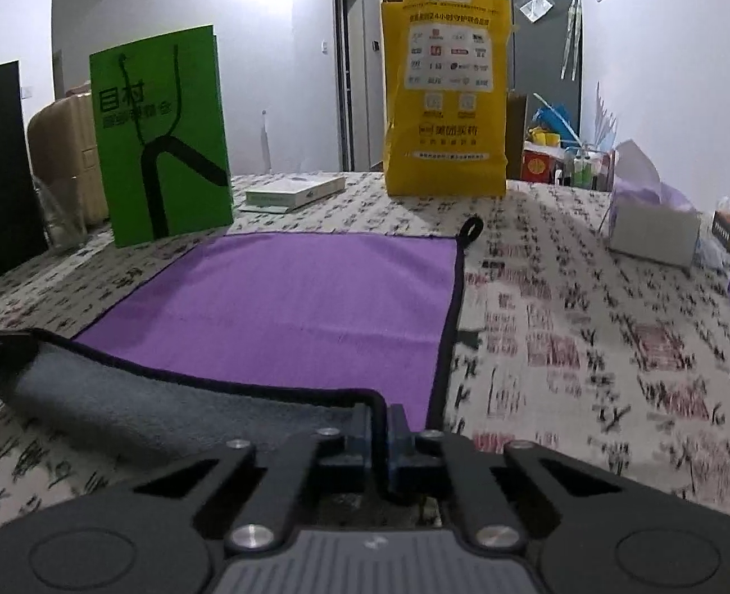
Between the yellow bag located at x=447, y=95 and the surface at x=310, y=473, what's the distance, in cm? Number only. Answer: 54.1
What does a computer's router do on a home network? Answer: It passes data between the devices at home and the internet.
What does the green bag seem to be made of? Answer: It seems to be made of stiff paper.
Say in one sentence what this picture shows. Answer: A gripper is at a table with a patterned cover, where a purple and grey cloth with black edging lies partly folded in front of some bags and boxes.
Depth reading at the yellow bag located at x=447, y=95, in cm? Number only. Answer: 50.7
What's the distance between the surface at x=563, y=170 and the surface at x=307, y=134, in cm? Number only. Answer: 195.4
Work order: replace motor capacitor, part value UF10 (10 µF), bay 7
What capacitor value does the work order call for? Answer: The work order calls for UF10, which is 10 µF.
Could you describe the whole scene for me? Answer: A purple cloth with a black border lies on a table covered in a print of dark and red writing, with its near edge folded over to show a grey side. Behind it stand a green bag and a yellow bag, with a flat white box between them and a tissue box off to the right. The room beyond has pale walls and a doorway, and the dark jaws of a gripper show at the bottom.
